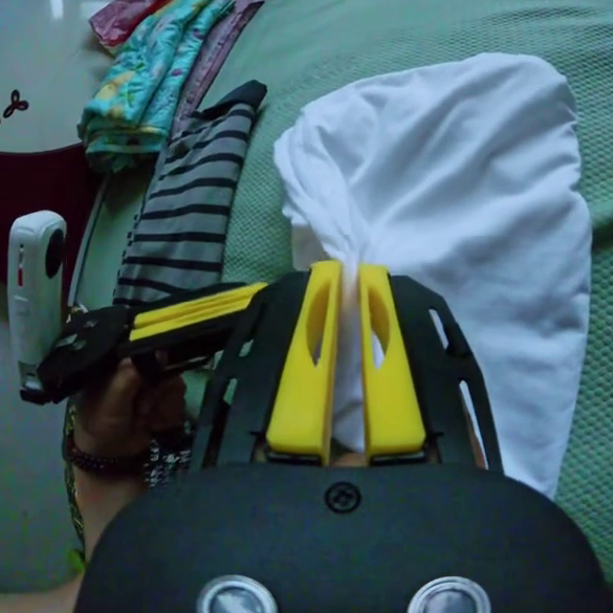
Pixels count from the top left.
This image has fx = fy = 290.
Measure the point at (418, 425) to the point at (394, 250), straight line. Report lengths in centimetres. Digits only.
19.4

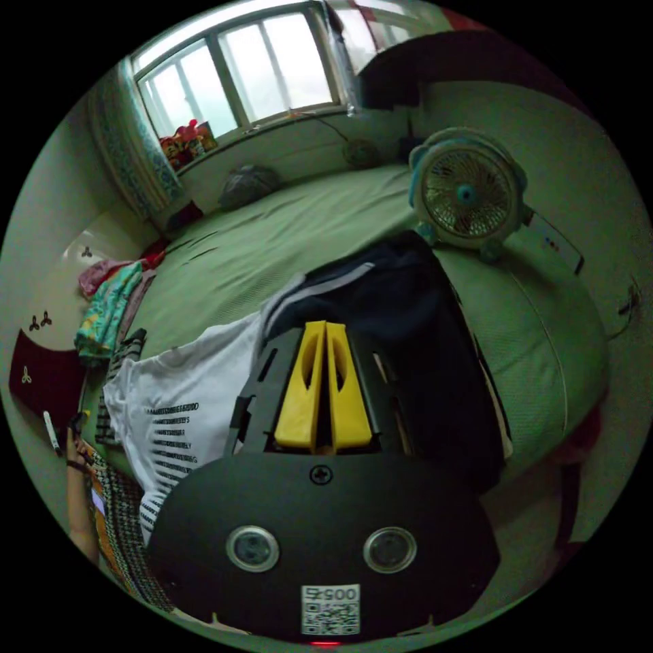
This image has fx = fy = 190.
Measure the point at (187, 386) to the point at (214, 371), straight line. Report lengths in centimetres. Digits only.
10.0

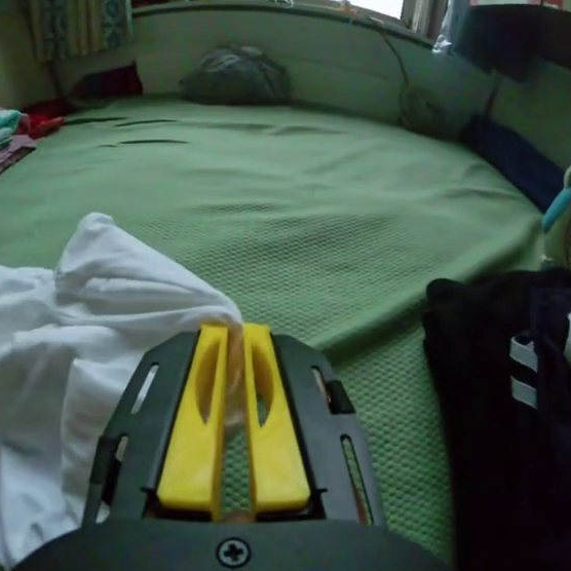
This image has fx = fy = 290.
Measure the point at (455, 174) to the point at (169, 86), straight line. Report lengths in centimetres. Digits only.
131.2

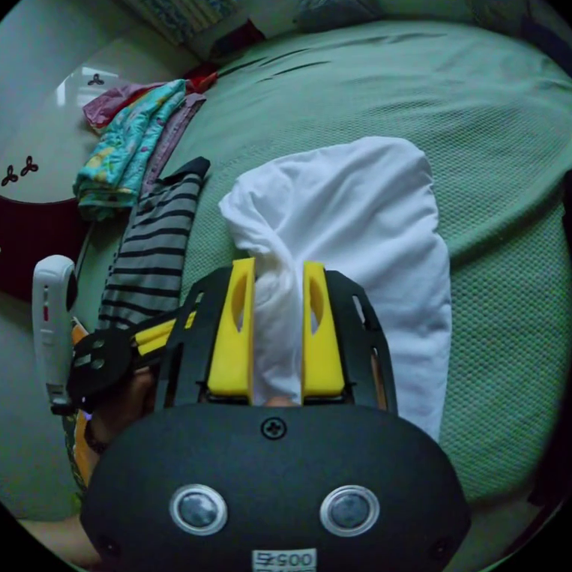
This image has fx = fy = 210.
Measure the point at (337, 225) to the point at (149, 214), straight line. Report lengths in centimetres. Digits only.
42.0

